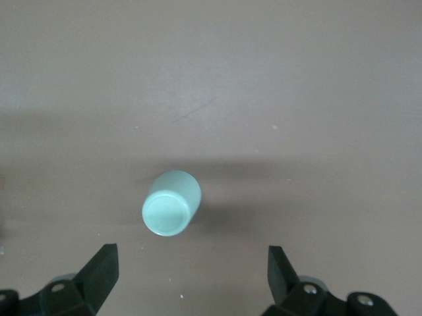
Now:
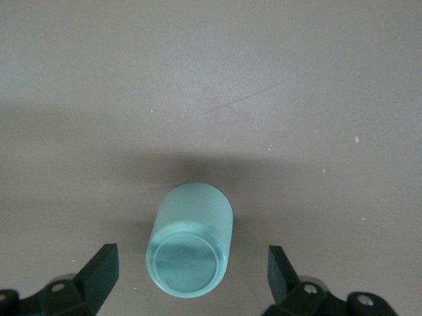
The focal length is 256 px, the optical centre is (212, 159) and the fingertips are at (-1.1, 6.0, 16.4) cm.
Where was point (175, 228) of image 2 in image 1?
[158, 195]
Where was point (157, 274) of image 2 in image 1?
[150, 223]
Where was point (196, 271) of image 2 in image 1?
[172, 218]
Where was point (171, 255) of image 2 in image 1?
[157, 211]
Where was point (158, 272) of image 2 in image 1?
[150, 222]
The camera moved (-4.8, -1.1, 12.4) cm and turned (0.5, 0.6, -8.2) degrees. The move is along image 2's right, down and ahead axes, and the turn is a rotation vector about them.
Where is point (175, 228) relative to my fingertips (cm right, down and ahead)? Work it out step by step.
In image 1: (158, 195)
Lens distortion: small
Without the rotation = (158, 195) rotated by (-0.5, -0.6, 8.2) degrees = (150, 189)
Shift in y = 189 - 228 = -39 px
Pixels from centre = 189 - 159 = 30 px
Depth = (focal length * move down - pixels from centre * move ahead) / shift = (256 * (-1.1) - 30 * 12.4) / (-39) = (-281.6 - 372) / (-39) = -653.6 / (-39) = 16.8 cm
Right of the camera = (x - centre x) * depth / focal length = (175 - 212) * 16.8 / 256 = -2.4 cm
Down from the camera = (y - centre y) * depth / focal length = (228 - 159) * 16.8 / 256 = 4.5 cm
Offset = (right, down, depth) - fingertips = (-2.4, 4.5, 16.8) - (-1.1, 6.0, 16.4) = (-1.3, -1.5, 0.4) cm
Would the fingertips close on that exact spot? maybe
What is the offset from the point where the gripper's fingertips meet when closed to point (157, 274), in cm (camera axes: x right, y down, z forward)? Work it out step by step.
In image 1: (150, 223)
Lens distortion: small
Without the rotation = (150, 223) rotated by (-0.5, -0.6, 8.2) degrees = (138, 216)
Shift in y = 216 - 274 = -58 px
Pixels from centre = 216 - 159 = 57 px
Depth = (focal length * move down - pixels from centre * move ahead) / shift = (256 * (-1.1) - 57 * 12.4) / (-58) = (-281.6 - 706.8) / (-58) = -988.4 / (-58) = 17.0 cm
Right of the camera = (x - centre x) * depth / focal length = (157 - 212) * 17.0 / 256 = -3.7 cm
Down from the camera = (y - centre y) * depth / focal length = (274 - 159) * 17.0 / 256 = 7.6 cm
Offset = (right, down, depth) - fingertips = (-3.7, 7.6, 17.0) - (-1.1, 6.0, 16.4) = (-2.6, 1.6, 0.6) cm
Would the fingertips close on that exact spot? no
